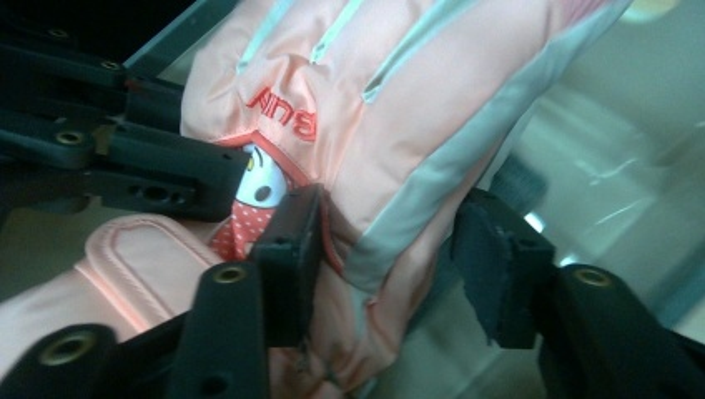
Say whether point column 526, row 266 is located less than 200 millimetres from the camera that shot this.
Yes
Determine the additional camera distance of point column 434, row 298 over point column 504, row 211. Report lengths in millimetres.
Around 80 millimetres
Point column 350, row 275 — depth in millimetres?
Around 90 millimetres
